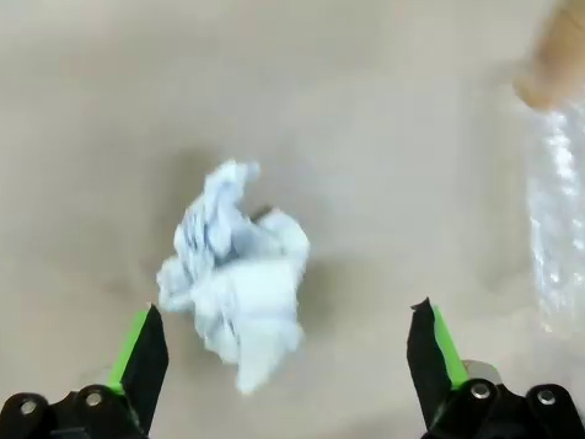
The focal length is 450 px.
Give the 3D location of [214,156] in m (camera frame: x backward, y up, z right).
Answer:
(-0.162, 0.023, -0.029)

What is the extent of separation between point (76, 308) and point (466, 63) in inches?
7.64

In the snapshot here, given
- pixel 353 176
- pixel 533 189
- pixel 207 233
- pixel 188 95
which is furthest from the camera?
pixel 533 189

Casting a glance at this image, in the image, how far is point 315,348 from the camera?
0.617ft

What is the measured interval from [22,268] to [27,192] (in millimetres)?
31

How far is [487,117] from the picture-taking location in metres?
0.186

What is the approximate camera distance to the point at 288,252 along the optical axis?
14.8cm

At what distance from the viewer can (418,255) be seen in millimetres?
191

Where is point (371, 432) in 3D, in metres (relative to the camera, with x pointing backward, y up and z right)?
(-0.207, -0.108, 0.041)

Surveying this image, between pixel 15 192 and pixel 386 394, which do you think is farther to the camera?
pixel 386 394

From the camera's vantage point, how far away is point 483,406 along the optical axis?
90 millimetres

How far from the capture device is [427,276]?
19.4 centimetres

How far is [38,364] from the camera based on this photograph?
16.1 centimetres

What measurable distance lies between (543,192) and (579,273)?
2.49 inches

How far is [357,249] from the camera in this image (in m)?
0.183

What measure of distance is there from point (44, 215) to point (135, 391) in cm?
8.5

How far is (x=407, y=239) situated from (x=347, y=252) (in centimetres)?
2.8

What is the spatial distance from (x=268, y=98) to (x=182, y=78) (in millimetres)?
33

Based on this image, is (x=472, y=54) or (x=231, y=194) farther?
(x=472, y=54)

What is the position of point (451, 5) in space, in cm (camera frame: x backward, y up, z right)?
(-17.2, 9.3, 7.1)

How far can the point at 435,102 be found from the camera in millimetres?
179

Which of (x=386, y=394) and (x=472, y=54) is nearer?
(x=472, y=54)

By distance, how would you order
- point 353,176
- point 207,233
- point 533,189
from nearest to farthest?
point 207,233 < point 353,176 < point 533,189
